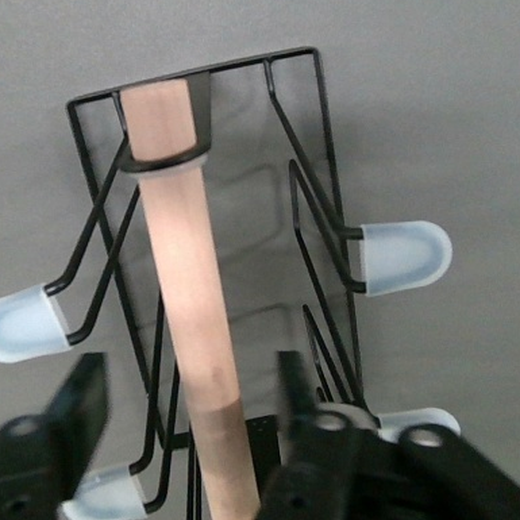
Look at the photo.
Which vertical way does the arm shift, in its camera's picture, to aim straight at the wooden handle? Up.
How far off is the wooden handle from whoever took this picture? About 0.102 m.
